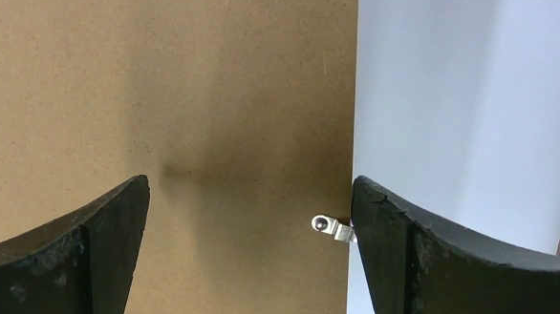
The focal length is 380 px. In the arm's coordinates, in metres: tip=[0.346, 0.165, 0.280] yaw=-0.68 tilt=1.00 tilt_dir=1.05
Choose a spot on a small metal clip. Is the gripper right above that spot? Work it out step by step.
Small metal clip: at (327, 225)
Going straight down, the gripper lands at: (247, 185)
Offset right in the picture ≈ 0.031 m
Offset up in the picture ≈ -0.016 m
Picture right, in the arm's axes = (cos(yaw), sin(yaw)) = (cos(-0.68), sin(-0.68)) = (0.778, -0.629)
Picture up, in the arm's axes = (-sin(yaw), cos(yaw)) = (0.629, 0.778)
Move = offset right · picture right + offset up · picture up = 0.031 · (0.778, -0.629) + (-0.016) · (0.629, 0.778) = (0.014, -0.032) m
Target = tip + move = (0.346, 0.165) + (0.014, -0.032) = (0.360, 0.133) m
Distance to move = √(0.014² + (-0.032)²) = 0.035 m
Lined up (within 0.02 m)? 0.035 ≥ 0.02, so no
